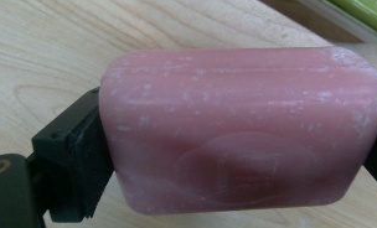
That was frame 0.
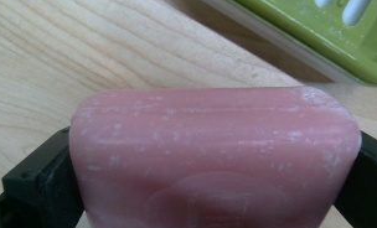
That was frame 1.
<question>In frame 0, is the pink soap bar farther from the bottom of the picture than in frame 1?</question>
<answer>yes</answer>
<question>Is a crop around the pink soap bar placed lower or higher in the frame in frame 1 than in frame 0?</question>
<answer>lower</answer>
